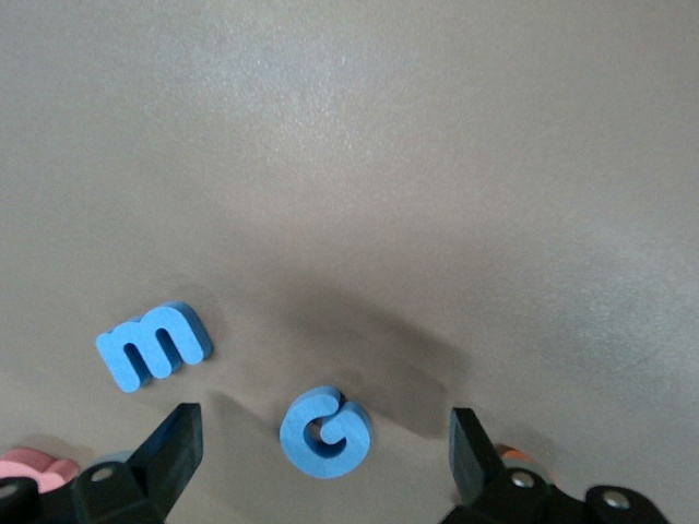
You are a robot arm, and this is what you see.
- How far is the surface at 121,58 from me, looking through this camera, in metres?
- About 0.14 metres from the camera.
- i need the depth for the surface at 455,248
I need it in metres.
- It's about 0.14 metres away.
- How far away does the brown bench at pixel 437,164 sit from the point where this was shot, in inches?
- Its depth is about 6 inches.
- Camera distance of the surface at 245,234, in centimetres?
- It's about 15 centimetres away.
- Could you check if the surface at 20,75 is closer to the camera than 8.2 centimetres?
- nope
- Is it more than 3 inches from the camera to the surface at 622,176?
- yep
